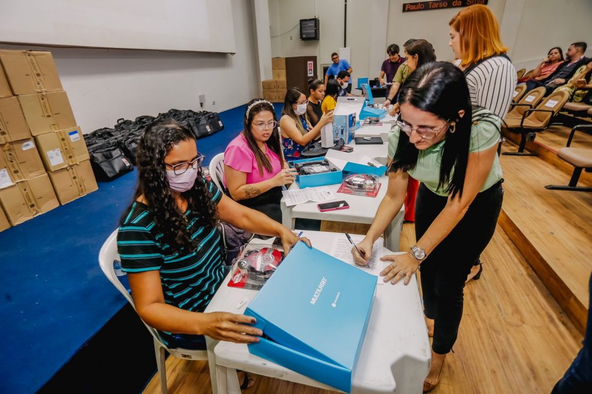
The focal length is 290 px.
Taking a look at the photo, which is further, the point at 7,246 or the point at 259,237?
the point at 7,246

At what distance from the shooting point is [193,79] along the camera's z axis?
6.46 m

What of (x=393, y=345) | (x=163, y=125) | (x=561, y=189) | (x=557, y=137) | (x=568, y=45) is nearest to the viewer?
(x=393, y=345)

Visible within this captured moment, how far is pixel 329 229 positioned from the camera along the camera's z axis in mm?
2861

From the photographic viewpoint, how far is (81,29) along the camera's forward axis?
369 cm

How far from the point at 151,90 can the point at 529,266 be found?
586 centimetres

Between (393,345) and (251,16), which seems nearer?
(393,345)

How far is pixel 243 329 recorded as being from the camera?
765 millimetres

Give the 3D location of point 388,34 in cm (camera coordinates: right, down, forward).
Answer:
(273, -477, 858)

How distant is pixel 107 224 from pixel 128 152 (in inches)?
63.6

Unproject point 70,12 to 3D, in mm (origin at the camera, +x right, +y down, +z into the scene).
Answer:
(-2736, -2244, 3547)

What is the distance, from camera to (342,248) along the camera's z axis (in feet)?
3.99

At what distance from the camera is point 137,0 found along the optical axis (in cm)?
445

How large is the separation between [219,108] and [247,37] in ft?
9.03

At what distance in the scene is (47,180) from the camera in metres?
2.78

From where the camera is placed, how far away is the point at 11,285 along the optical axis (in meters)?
1.81

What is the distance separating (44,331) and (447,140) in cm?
205

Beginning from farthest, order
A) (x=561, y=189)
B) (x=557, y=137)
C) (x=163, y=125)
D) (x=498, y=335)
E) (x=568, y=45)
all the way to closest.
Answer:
(x=568, y=45) > (x=557, y=137) > (x=561, y=189) > (x=498, y=335) > (x=163, y=125)

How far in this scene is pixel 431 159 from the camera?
1.07 m

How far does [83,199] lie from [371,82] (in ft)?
21.8

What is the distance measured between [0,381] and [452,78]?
2.11 m

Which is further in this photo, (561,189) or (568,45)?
(568,45)

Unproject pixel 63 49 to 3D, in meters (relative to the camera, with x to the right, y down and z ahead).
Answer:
(-2.94, -1.87, 3.70)
